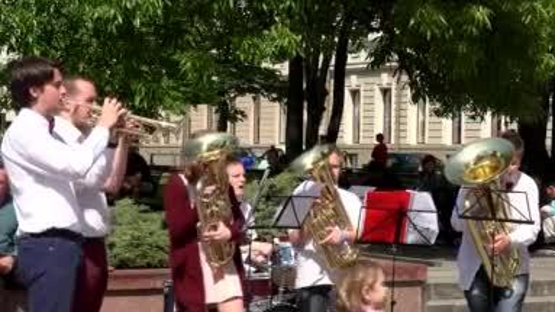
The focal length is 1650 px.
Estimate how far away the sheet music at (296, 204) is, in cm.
977.3
